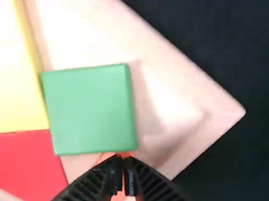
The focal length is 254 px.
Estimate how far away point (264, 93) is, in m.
0.117
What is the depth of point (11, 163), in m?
0.137
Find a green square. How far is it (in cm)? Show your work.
Pixel: (89, 109)
Endpoints: (84, 67), (94, 153)
Apparent span = sqrt((94 - 84)^2 + (153 - 67)^2) = 87 px
Actual span ≈ 4.1 cm
Depth = focal length * actual span / apparent span = 254 * 4.1 / 87 = 12.0 cm
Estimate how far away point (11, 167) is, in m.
0.138
